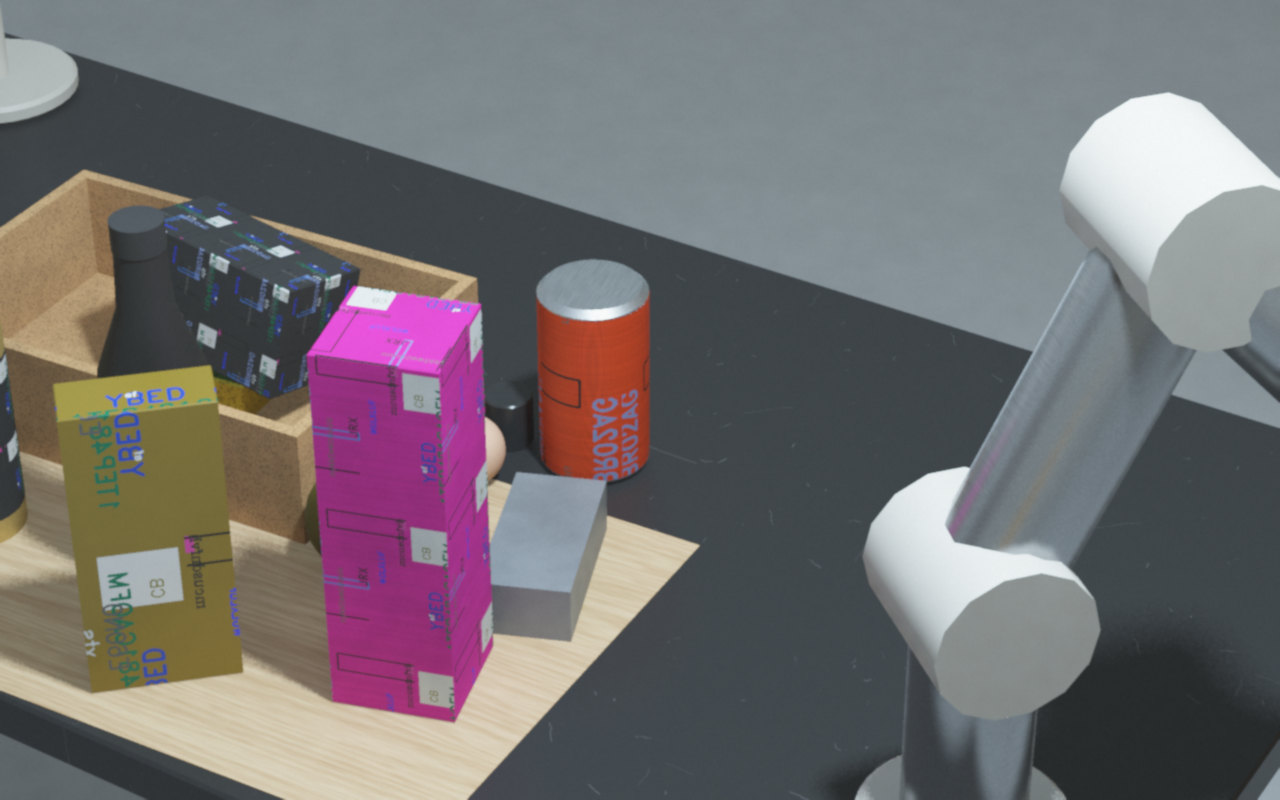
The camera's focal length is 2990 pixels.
### Which one is more in the foreground, the box seen at (403, 500) or the cylinder seen at (511, 413)?
box

### distance from camera to the block seen at (545, 554) (metres)? Round it. Leave out the unit.
1.7

### Tell me how far into the scene the point at (651, 187) sits, measured from the camera. In metres, please. Round it. Leave out the unit.
3.4

